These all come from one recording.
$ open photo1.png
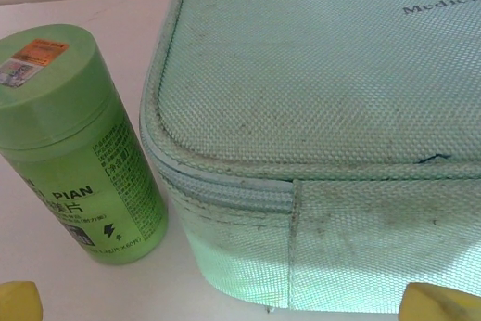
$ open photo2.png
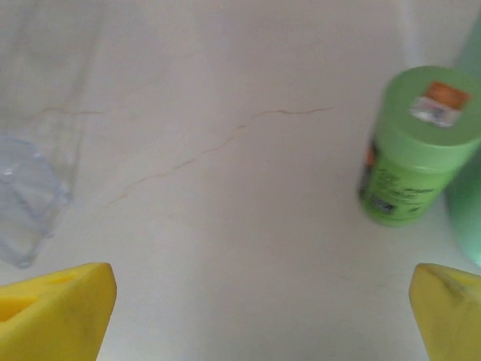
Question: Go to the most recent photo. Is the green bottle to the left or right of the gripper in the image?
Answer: right

